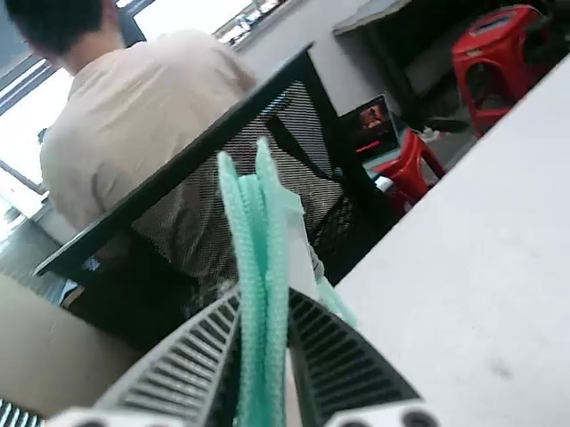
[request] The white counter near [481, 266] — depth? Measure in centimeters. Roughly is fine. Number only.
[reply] 37
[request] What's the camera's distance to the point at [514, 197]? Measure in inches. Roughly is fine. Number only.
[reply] 16
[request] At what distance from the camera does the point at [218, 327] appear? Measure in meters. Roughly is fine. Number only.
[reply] 0.10
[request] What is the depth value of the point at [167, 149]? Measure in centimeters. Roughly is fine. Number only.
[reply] 70
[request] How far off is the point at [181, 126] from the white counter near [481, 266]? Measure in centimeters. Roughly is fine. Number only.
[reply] 54
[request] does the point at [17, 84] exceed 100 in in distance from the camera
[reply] No
